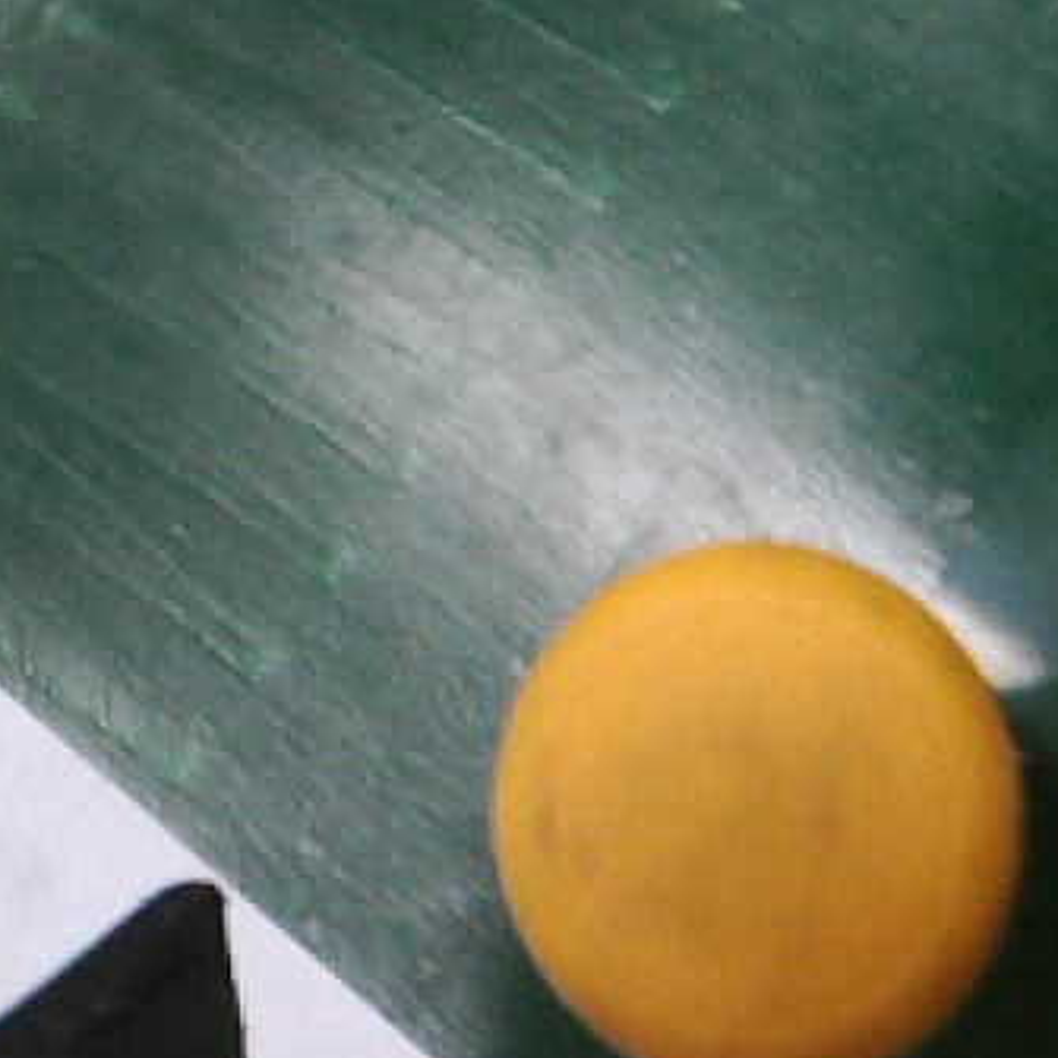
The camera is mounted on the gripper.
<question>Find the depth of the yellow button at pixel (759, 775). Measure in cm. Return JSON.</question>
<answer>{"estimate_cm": 11.4}</answer>
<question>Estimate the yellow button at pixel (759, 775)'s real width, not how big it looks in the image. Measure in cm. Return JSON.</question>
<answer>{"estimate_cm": 4.1}</answer>
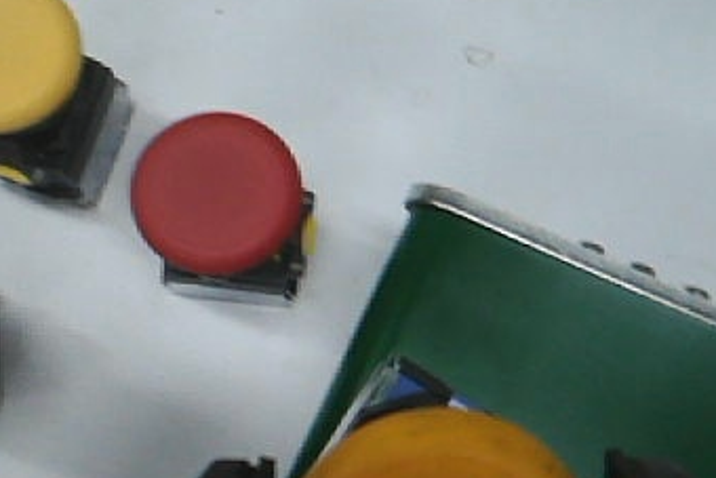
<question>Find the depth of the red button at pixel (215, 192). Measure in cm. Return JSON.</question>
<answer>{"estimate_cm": 23.1}</answer>
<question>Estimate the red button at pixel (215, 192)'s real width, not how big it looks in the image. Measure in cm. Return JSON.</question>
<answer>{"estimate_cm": 3.8}</answer>
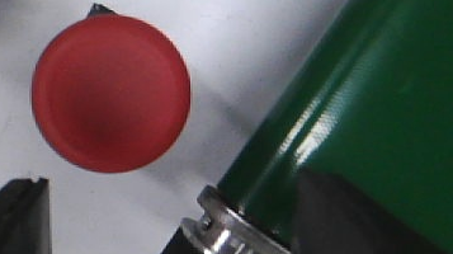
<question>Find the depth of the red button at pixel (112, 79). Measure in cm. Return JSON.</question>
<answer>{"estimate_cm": 14.7}</answer>
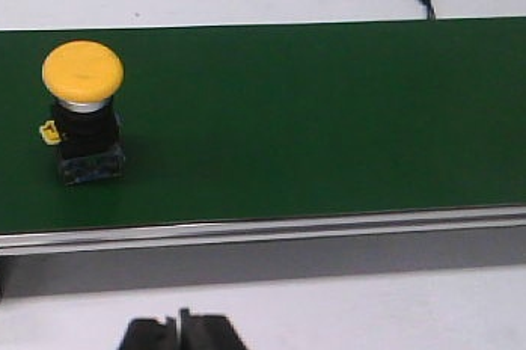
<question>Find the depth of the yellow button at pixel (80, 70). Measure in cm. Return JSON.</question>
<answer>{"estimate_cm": 34.8}</answer>
